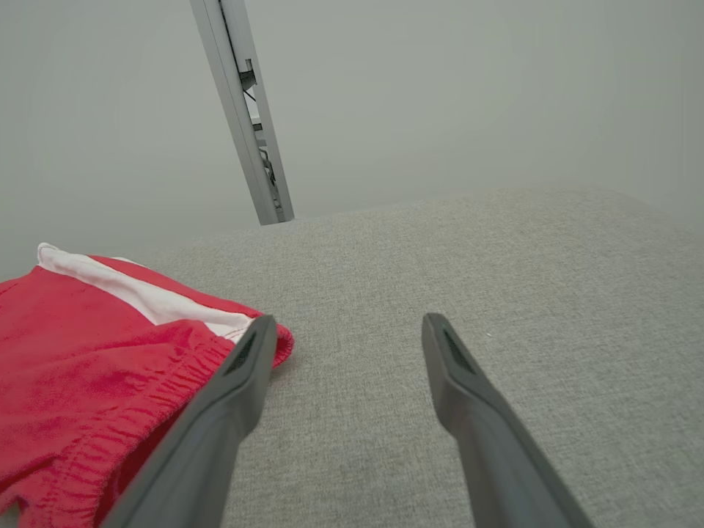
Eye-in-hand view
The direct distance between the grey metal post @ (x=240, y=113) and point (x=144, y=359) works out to 52.8 cm.
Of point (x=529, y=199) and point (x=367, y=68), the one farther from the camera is point (x=367, y=68).
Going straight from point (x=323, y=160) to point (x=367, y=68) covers 15.6 cm.
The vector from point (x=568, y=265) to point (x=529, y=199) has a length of 13.0 cm.
